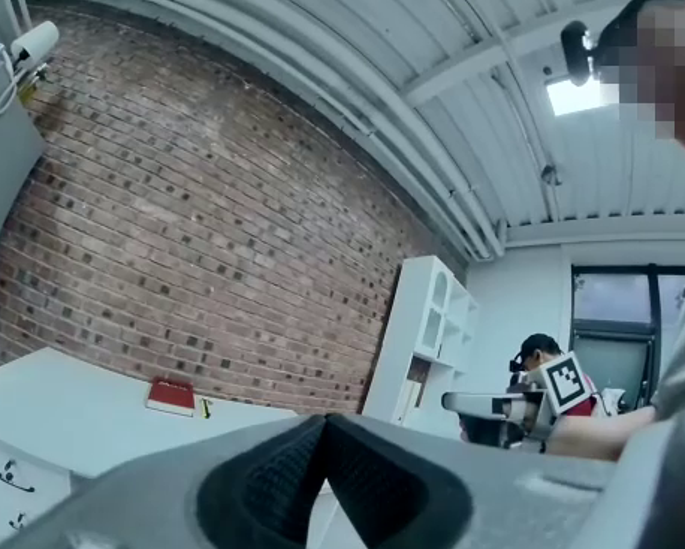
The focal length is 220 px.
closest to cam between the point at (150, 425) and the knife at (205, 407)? The point at (150, 425)
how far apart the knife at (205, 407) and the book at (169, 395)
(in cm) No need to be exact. 15 centimetres
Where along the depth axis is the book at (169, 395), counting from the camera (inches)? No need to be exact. 25 inches
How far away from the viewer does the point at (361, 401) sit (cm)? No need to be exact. 143 centimetres
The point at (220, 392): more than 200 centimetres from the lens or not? Nope
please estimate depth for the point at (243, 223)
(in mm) 1034 millimetres
